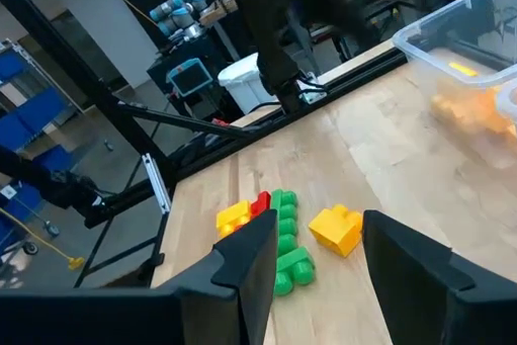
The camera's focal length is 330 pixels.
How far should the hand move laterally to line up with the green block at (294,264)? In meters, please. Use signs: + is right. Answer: -0.008
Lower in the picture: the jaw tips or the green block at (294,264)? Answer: the green block at (294,264)
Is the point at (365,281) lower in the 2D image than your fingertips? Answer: yes
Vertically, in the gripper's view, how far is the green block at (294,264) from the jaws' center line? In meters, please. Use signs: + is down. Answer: +0.220
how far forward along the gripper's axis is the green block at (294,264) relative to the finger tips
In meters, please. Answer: 0.262
